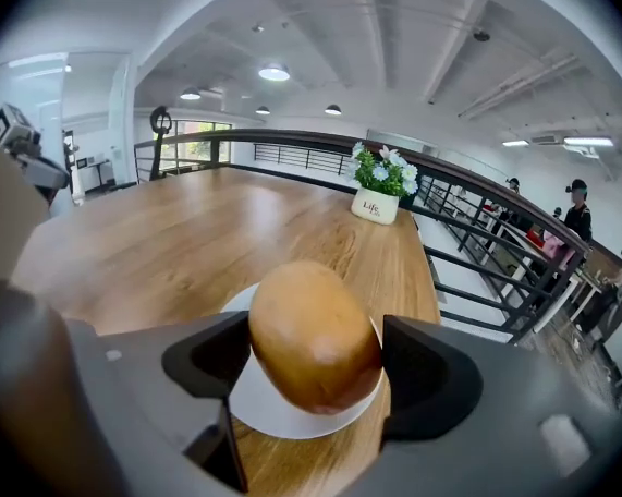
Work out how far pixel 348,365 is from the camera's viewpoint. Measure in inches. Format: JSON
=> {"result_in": 2.6}
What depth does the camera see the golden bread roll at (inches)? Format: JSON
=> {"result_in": 2.7}
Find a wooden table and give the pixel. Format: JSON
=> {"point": [172, 232]}
